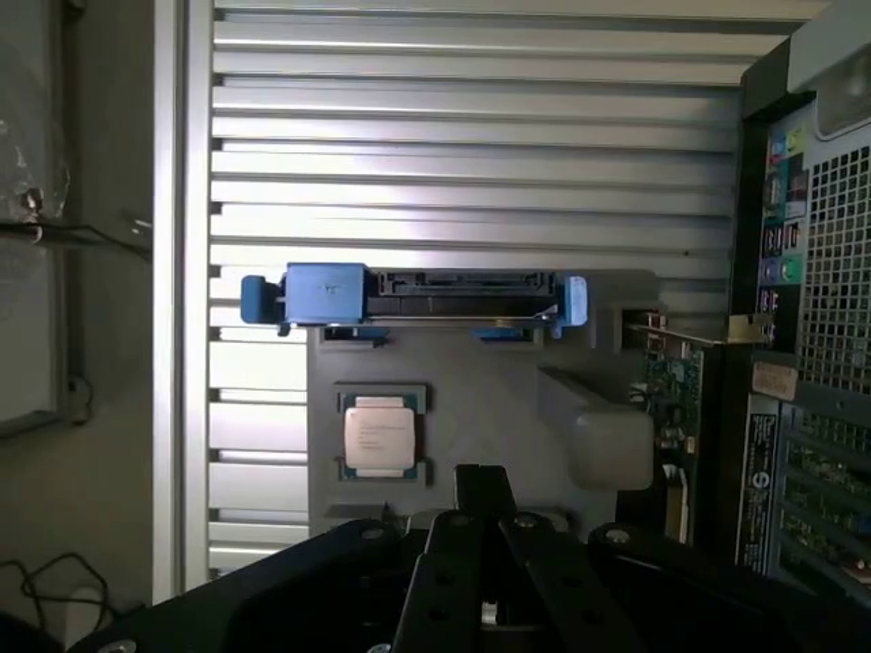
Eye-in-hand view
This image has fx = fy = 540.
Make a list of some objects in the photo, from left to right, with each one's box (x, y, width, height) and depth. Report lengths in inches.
- black cable: [0, 220, 151, 43], 19.9 in
- green circuit board: [644, 348, 60, 89], 10.9 in
- green circuit board: [780, 412, 91, 181], 10.9 in

